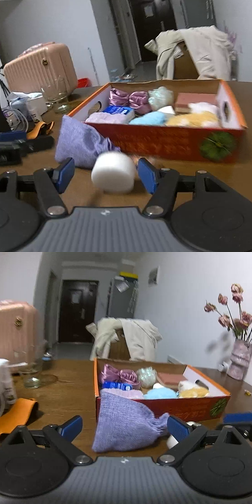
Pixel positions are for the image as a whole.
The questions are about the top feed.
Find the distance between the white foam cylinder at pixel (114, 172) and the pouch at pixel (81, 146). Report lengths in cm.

9.0

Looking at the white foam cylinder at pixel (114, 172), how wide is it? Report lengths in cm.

5.9

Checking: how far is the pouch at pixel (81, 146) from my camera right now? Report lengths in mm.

279

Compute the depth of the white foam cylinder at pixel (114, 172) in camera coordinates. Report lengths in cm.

20.9

